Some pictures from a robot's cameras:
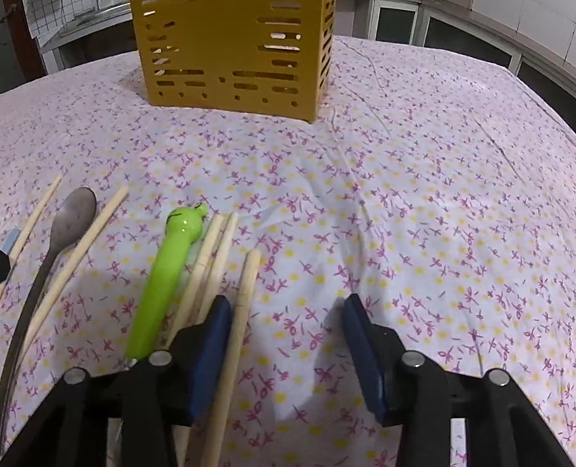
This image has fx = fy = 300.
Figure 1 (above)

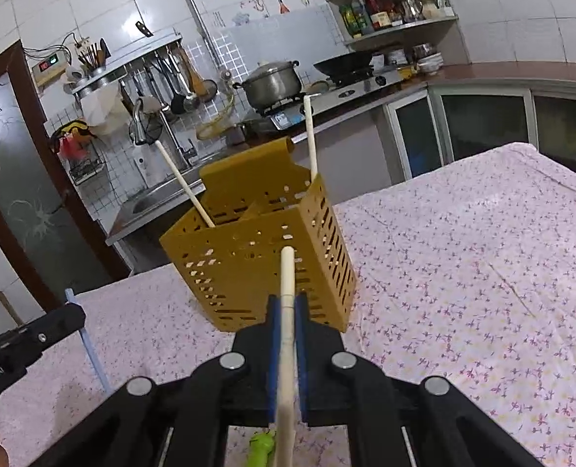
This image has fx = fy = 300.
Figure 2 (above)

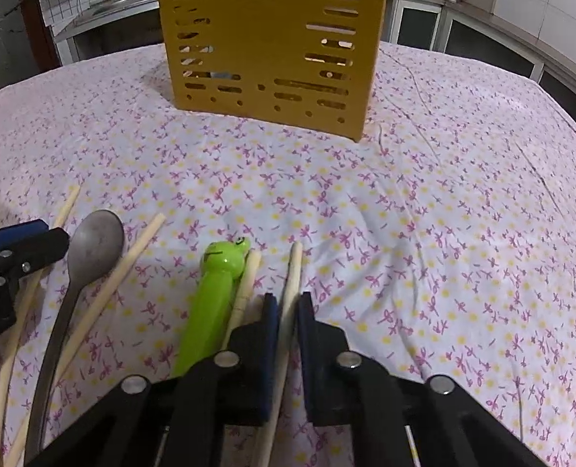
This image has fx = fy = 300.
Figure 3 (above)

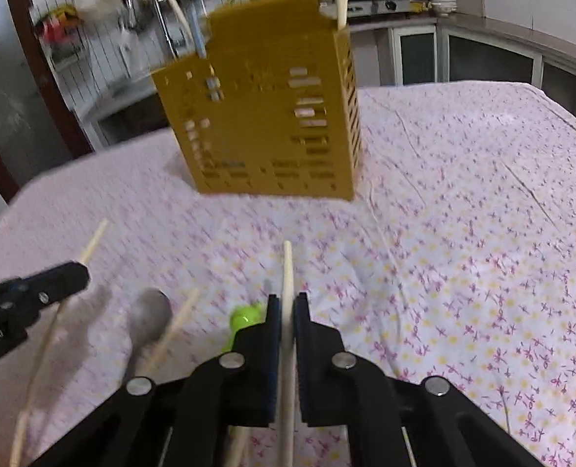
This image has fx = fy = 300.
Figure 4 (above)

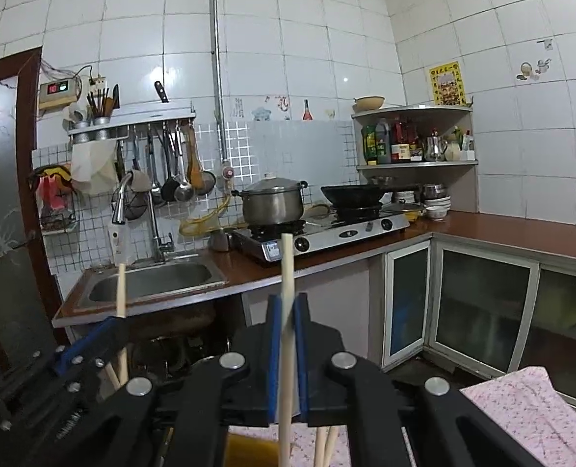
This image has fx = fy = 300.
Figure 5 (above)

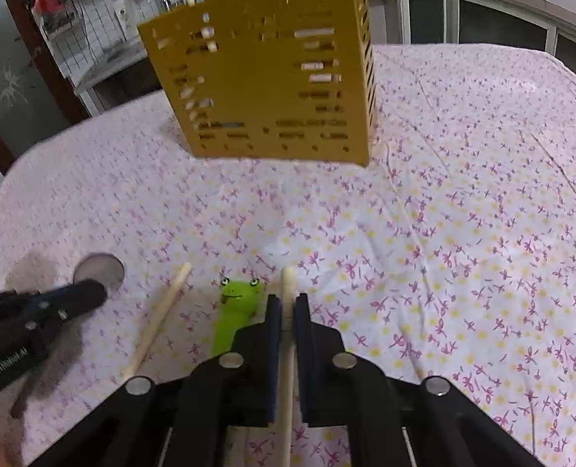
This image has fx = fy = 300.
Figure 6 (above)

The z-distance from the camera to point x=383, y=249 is 159 mm.
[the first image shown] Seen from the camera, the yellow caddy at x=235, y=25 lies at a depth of 168 mm.
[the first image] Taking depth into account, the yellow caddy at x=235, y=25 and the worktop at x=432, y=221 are 178 mm apart.
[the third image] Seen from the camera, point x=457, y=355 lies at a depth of 109 mm.
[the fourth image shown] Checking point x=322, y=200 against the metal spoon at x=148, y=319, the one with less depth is the metal spoon at x=148, y=319.
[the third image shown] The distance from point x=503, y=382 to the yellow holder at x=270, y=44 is 225 mm.
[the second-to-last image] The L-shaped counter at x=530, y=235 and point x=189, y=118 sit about 1596 mm from each other.
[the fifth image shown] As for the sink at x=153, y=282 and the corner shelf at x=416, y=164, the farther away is the corner shelf.
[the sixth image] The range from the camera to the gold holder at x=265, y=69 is 169 mm.
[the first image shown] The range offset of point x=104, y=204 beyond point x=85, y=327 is 46 mm.
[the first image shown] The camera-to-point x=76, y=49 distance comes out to 646 mm.
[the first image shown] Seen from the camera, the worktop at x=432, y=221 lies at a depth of 153 mm.
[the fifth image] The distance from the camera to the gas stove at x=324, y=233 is 1115 mm.
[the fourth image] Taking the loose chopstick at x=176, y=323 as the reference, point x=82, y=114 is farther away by 963 mm.
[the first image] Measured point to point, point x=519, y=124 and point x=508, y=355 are 260 mm apart.
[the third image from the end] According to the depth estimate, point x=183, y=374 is 158 mm from the camera.
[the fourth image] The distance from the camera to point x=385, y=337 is 151 mm.
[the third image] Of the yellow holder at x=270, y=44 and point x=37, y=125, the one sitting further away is point x=37, y=125.
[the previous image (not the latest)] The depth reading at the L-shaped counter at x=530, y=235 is 996 mm.
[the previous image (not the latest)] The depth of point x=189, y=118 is 1223 mm.
